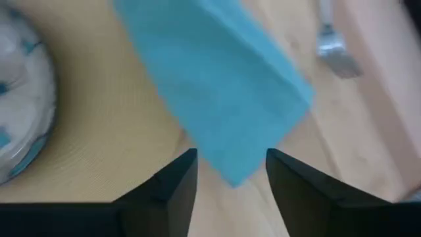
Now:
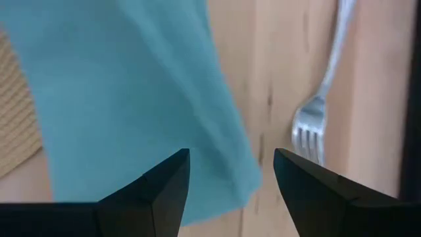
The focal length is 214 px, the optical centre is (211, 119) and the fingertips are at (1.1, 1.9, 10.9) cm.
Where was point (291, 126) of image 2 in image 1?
[317, 51]
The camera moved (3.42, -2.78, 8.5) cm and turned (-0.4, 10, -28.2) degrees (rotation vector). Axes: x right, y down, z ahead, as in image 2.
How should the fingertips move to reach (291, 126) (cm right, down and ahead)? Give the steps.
Match in image 1: (317, 51)
Lens distortion: small
With the camera's turn undone = (317, 51) rotated by (0.4, -10, 28.2) degrees = (293, 100)
Shift in y = 100 - 126 = -26 px
Pixels from centre = 100 - 119 = -19 px
Depth = (focal length * move down - pixels from centre * move ahead) / shift = (214 * (-2.78) - (-19) * 8.5) / (-26) = (-594.92 - (-161.5)) / (-26) = -433.42 / (-26) = 16.7 cm
Right of the camera = (x - centre x) * depth / focal length = (291 - 211) * 16.7 / 214 = 6.2 cm
Down from the camera = (y - centre y) * depth / focal length = (126 - 119) * 16.7 / 214 = 0.5 cm
Offset = (right, down, depth) - fingertips = (6.2, 0.5, 16.7) - (1.1, 1.9, 10.9) = (5.1, -1.4, 5.8) cm
If I closed now, would that point be between the fingertips? no
